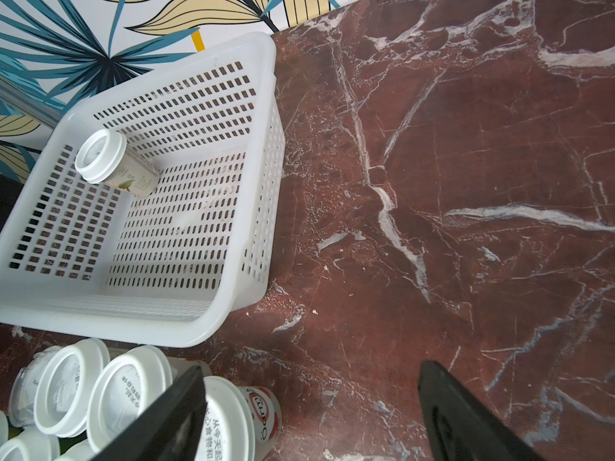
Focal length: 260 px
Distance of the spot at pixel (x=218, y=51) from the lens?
26.6 centimeters, roughly.

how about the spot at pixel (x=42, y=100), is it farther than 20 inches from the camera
yes

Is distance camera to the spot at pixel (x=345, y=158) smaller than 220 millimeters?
no

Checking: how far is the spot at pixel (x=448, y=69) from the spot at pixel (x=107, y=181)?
Straight line: 43.7 centimeters.

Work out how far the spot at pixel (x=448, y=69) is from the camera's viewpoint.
27.7 centimeters or so.

